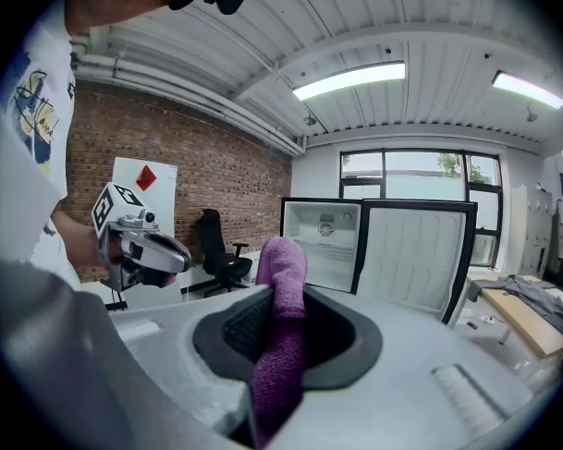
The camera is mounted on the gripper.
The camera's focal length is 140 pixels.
Which is nearer to us in this shot, the cloth at pixel [284, 291] or the fridge at pixel [324, 254]?
Options: the fridge | the cloth
the cloth
Which is nearer to us in this shot, the point at [408, 238] or the point at [331, 153]?
Options: the point at [408, 238] | the point at [331, 153]
the point at [408, 238]
Which is nearer to us in this shot, the point at [187, 176] or the point at [260, 159]?
Options: the point at [187, 176] | the point at [260, 159]
the point at [187, 176]
What is the depth value of the point at [343, 119]?
Options: 189 cm | 340 cm
189 cm
What's the range from the camera to the point at [214, 193]?
Options: 280 cm | 118 cm | 181 cm | 431 cm
181 cm
Judge whether the point at [356, 132] lies more than 400 cm away from the camera.
Options: Yes | No
No
